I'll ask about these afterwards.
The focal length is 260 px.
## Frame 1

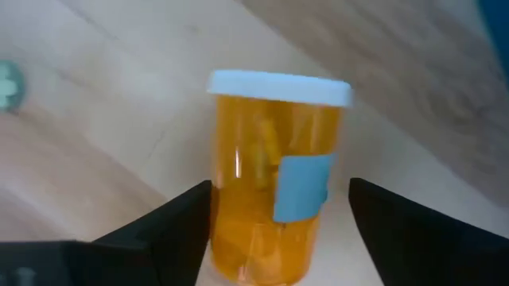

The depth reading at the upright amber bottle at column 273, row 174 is 8.2 cm.
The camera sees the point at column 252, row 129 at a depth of 8.0 cm.
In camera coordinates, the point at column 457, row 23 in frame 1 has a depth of 10.1 cm.
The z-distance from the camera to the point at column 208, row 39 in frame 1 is 10.7 cm.
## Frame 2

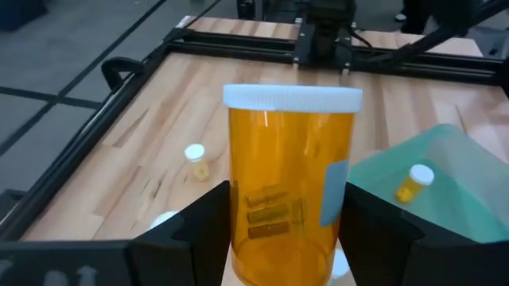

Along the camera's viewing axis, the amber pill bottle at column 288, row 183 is 7.7 cm out.
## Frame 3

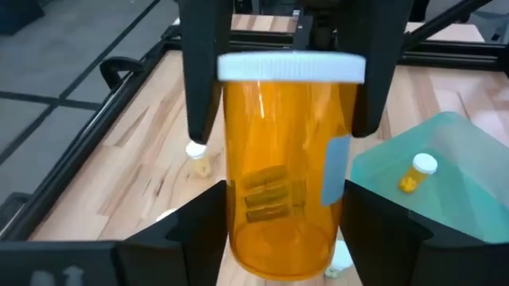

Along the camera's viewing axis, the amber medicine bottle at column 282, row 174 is 7.5 cm out.
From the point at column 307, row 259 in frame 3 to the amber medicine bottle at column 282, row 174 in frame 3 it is 3.0 cm.
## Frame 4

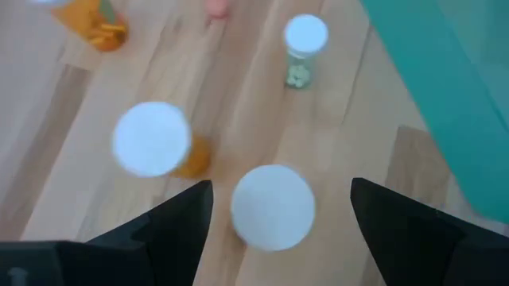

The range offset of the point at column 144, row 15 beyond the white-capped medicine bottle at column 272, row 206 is 10.5 cm.
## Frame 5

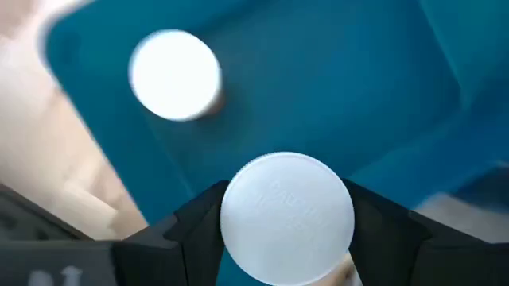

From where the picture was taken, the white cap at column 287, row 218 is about 8.5 cm away.
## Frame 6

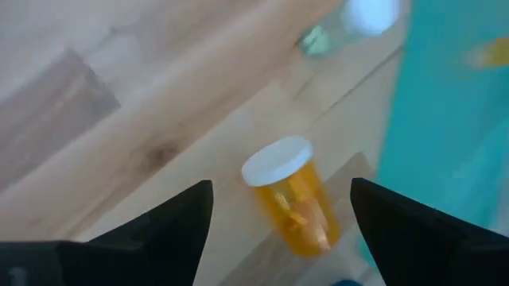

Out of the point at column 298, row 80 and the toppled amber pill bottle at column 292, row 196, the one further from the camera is the point at column 298, row 80.
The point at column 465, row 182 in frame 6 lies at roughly 25.4 cm from the camera.
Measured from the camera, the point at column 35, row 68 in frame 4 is 23.6 cm away.
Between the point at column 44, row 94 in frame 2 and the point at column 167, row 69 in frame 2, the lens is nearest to the point at column 167, row 69 in frame 2.
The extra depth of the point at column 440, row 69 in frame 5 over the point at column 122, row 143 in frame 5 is 6.2 cm.
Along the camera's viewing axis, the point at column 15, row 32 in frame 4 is 24.3 cm out.
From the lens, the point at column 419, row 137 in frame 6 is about 22.9 cm away.
